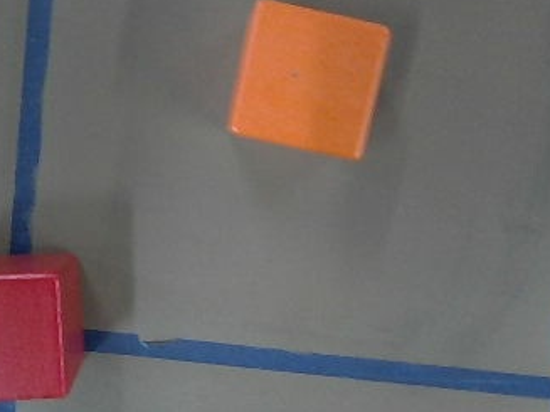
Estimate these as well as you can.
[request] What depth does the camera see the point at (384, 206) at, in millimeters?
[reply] 341 millimeters.
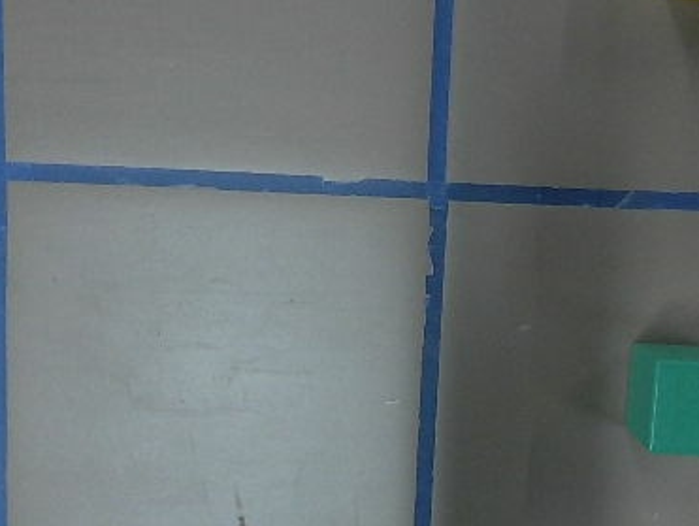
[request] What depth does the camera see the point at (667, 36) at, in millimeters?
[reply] 460 millimeters.
